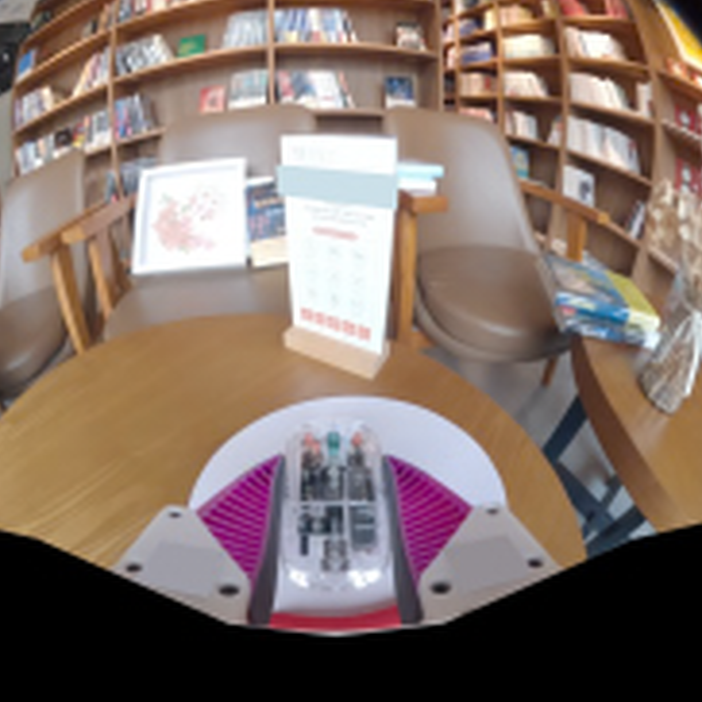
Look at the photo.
What's the camera depth reading for pixel <472, 345>?
A) 13.9 cm B) 29.9 cm C) 137.3 cm D) 64.0 cm
Answer:
D)
How far is pixel <418, 356> from where the picture was taken?
A) 5.5 cm B) 19.3 cm C) 10.3 cm D) 36.3 cm
Answer:
D)
Estimate the depth separation of pixel <175, 217> relative to pixel <202, 403>.
A) 41.7 cm B) 81.3 cm
Answer:
A)
